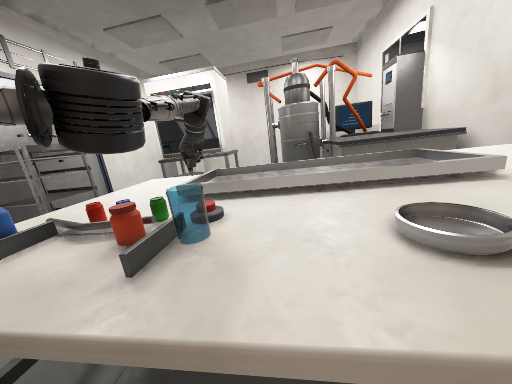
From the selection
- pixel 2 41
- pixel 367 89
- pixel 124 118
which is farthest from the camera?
pixel 367 89

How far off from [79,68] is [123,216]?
43.6cm

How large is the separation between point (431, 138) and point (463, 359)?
3.270 metres

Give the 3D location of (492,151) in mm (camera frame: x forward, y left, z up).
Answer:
(1244, -1471, 252)

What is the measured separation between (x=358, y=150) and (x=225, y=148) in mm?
2231

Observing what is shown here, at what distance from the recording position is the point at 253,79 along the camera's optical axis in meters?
6.493

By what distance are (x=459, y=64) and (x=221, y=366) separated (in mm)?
4017

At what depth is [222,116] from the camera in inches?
145.08

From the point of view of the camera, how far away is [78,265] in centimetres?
48.9

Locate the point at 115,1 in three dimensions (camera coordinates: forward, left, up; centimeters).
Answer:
(323.3, 227.2, 308.1)

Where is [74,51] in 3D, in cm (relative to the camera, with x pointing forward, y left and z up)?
(405.7, 368.3, 285.1)

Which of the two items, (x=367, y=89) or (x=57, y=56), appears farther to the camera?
(x=367, y=89)

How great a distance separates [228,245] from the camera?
49.5 cm

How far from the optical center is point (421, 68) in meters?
3.168

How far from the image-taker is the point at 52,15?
11.046 feet

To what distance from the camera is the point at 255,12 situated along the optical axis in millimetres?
3886

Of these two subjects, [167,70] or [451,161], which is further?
[167,70]

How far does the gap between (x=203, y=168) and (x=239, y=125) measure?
77.41 inches

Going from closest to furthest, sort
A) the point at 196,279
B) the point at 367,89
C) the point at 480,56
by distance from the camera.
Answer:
the point at 196,279, the point at 480,56, the point at 367,89

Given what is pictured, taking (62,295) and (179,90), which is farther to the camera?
(179,90)

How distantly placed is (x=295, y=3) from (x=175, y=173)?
5885 mm

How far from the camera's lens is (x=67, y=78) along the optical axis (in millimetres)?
197

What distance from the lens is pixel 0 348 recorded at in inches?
12.43
